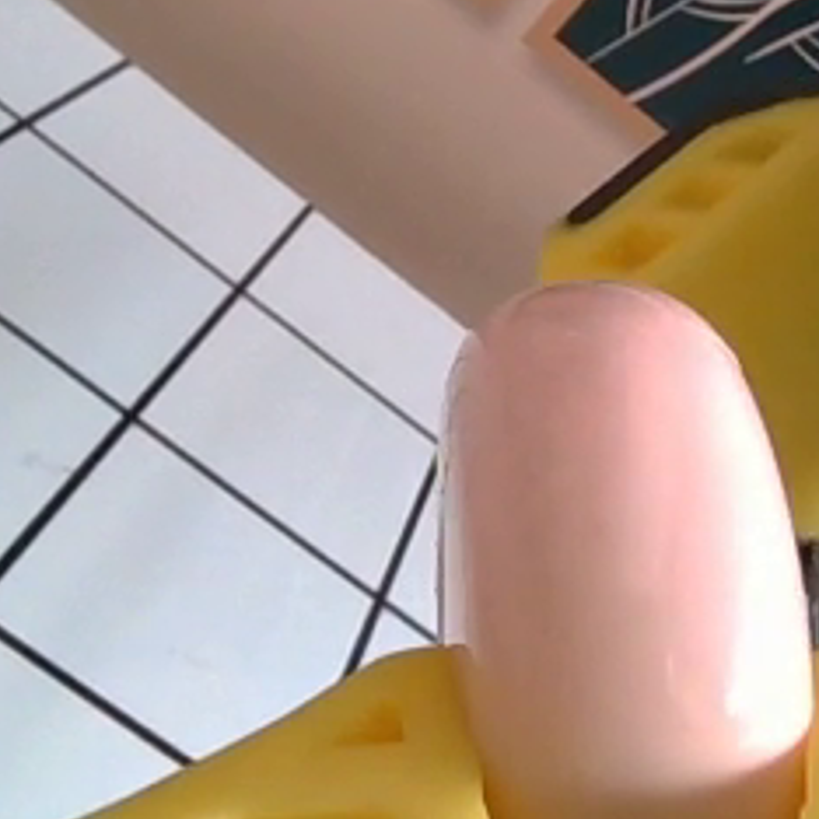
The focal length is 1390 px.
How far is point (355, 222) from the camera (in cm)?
69.5
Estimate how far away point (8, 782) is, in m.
0.320
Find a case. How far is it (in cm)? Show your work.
Position in the image: (621, 642)
Endpoints: (464, 682), (811, 638)
Size in pixels = √((811 − 464)² + (682 − 638)²) = 350 px
Physical size ≈ 2.0 cm
Depth = focal length × physical size / size in pixels = 1390 × 2.0 / 350 = 7.9 cm
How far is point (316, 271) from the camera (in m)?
0.580
